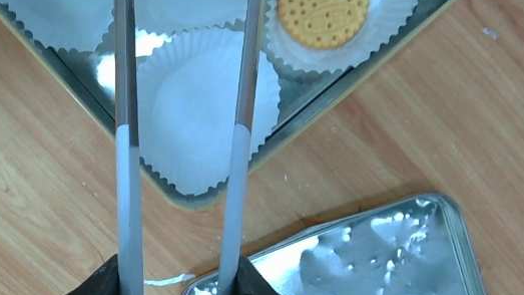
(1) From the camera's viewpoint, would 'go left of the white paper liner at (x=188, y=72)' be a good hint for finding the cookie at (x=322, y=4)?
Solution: no
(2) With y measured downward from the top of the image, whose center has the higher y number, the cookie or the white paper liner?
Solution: the white paper liner
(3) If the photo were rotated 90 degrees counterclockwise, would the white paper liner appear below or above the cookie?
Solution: below
